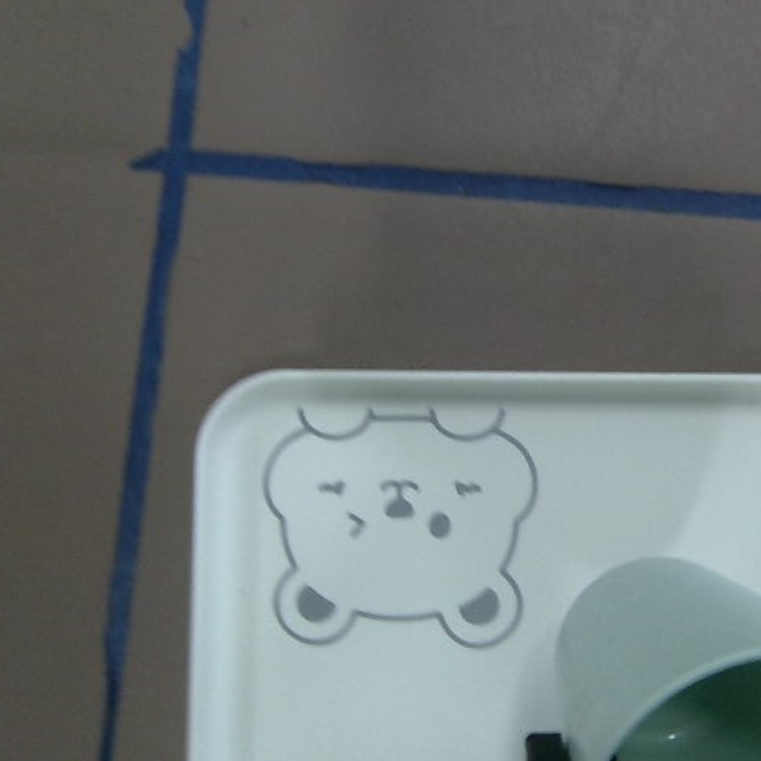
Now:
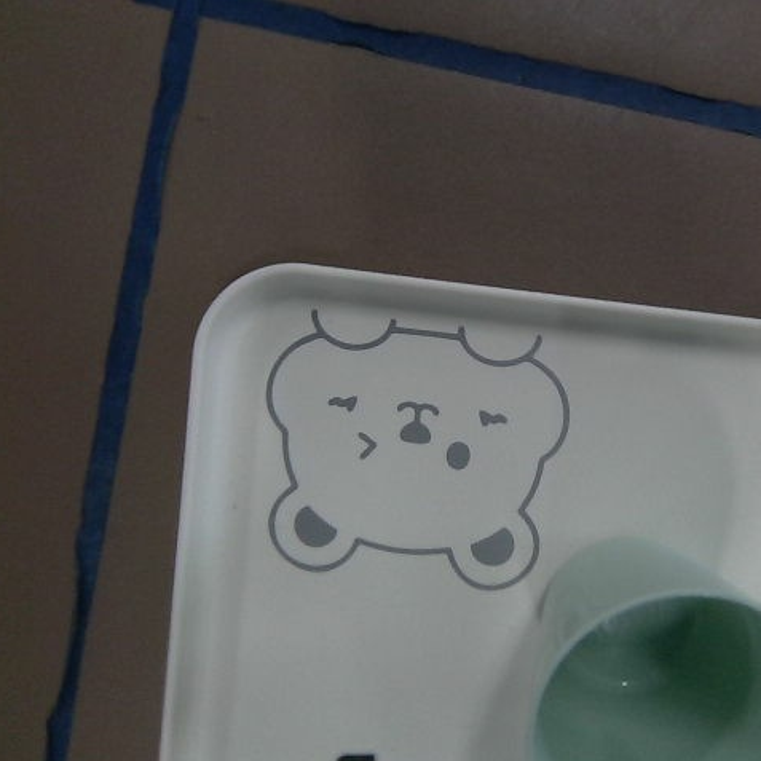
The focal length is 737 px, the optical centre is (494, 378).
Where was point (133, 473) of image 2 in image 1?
[152, 569]
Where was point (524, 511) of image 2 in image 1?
[504, 570]
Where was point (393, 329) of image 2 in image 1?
[371, 418]
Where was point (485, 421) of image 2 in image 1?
[461, 492]
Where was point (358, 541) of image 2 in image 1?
[355, 613]
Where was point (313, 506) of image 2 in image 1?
[312, 584]
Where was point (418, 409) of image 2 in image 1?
[400, 486]
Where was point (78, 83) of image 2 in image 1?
[91, 237]
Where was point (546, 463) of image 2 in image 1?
[521, 524]
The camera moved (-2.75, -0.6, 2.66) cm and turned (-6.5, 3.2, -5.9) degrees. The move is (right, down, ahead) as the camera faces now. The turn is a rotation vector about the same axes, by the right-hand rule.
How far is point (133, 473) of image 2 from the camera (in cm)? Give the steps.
Same point in image 1: (152, 569)
Lens distortion: small
With the camera's turn undone = (152, 569) rotated by (6.5, -3.2, 5.9) degrees = (94, 448)
Disparity in x = 94 - 133 = -39 px
Pixels from centre = 94 - 494 = -400 px
Depth = (focal length * move right - pixels from centre * move ahead) / disparity = (737 * (-2.75) - (-400) * 2.66) / (-39) = (-2026.75 - (-1064)) / (-39) = -962.75 / (-39) = 24.7 cm
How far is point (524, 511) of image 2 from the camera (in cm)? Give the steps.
Same point in image 1: (504, 570)
Lens distortion: small
With the camera's turn undone = (504, 570) rotated by (6.5, -3.2, 5.9) degrees = (448, 481)
Disparity in x = 448 - 524 = -76 px
Pixels from centre = 448 - 494 = -46 px
Depth = (focal length * move right - pixels from centre * move ahead) / disparity = (737 * (-2.75) - (-46) * 2.66) / (-76) = (-2026.75 - (-122.36)) / (-76) = -1904.39 / (-76) = 25.1 cm
